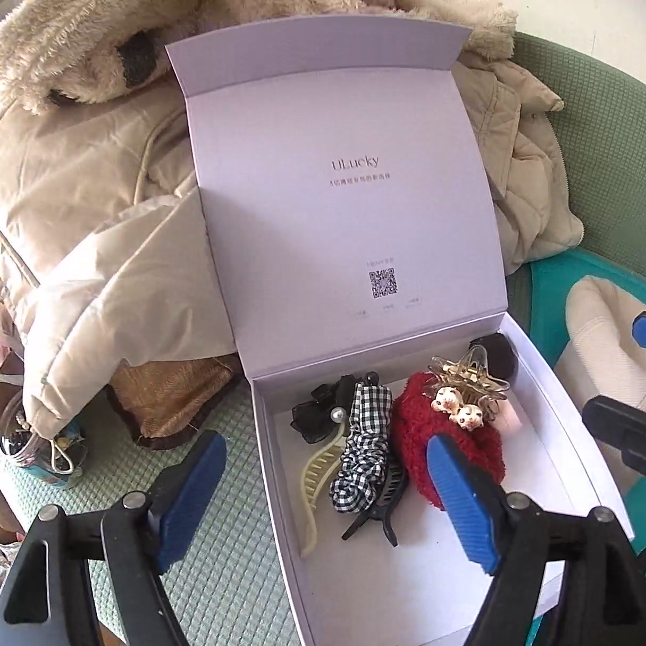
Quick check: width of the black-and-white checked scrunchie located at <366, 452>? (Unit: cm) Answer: approx. 3.1 cm
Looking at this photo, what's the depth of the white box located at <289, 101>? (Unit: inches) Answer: approx. 7.7 in
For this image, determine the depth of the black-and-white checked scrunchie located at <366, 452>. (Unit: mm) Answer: approx. 213 mm
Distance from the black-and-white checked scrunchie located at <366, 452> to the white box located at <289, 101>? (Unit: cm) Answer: approx. 25.8 cm
